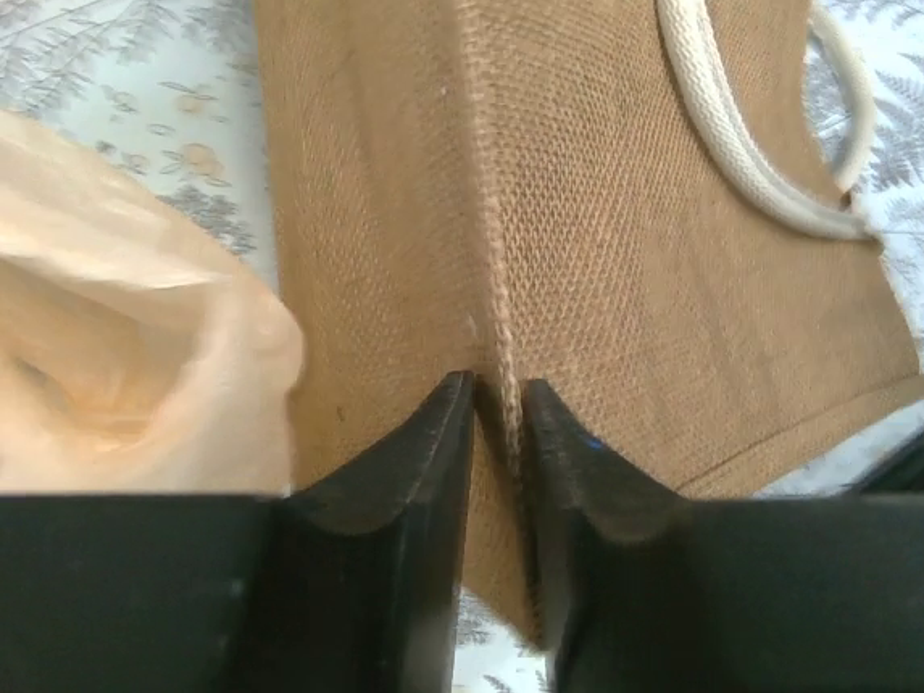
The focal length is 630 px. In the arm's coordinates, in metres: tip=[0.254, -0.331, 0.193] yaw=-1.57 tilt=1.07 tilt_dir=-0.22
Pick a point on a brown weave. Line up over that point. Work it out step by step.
Brown weave: at (645, 327)
Spot straight below the gripper: (497, 391)
Error right in the picture ~ 0.057 m
Error up in the picture ~ 0.021 m
Picture right, in the arm's axes = (cos(yaw), sin(yaw)) = (cos(-1.57), sin(-1.57)) = (0.001, -1.000)
Picture up, in the arm's axes = (-sin(yaw), cos(yaw)) = (1.000, 0.001)
Move = error right * picture right + error up * picture up = 0.057 * (0.001, -1.000) + 0.021 * (1.000, 0.001) = (0.021, -0.057) m
Goal = tip + move = (0.254, -0.331) + (0.021, -0.057) = (0.275, -0.388) m
Distance to move = sqrt(0.021**2 + (-0.057)**2) = 0.061 m
Lined up before the move (within 0.02 m)? 0.061 >= 0.02, so no
